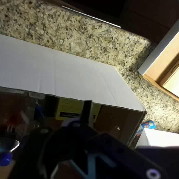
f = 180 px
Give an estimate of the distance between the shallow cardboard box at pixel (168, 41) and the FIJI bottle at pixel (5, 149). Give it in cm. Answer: 57 cm
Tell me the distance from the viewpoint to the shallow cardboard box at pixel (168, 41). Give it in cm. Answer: 55 cm
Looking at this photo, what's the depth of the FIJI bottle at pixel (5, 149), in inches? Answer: 20 in
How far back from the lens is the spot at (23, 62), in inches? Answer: 15 in
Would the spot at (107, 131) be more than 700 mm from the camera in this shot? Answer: Nope
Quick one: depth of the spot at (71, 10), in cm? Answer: 49 cm
